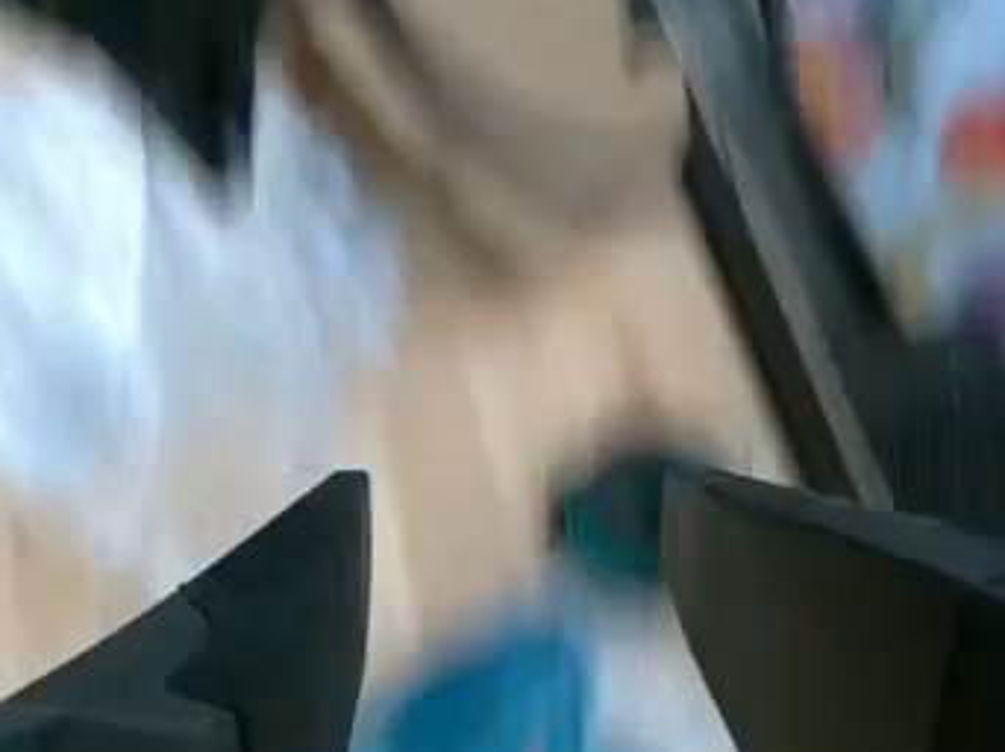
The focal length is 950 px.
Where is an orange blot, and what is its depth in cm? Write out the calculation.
Location: (994, 154)
Endpoints: (996, 95), (996, 198)
Span in the image = 198 - 95 = 103 px
Actual span ≈ 12.7 cm
Depth = focal length · actual span / span in the image = 950 · 12.7 / 103 = 117.1 cm
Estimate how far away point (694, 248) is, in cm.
47.1
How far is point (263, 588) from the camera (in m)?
0.07
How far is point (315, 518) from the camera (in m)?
0.09
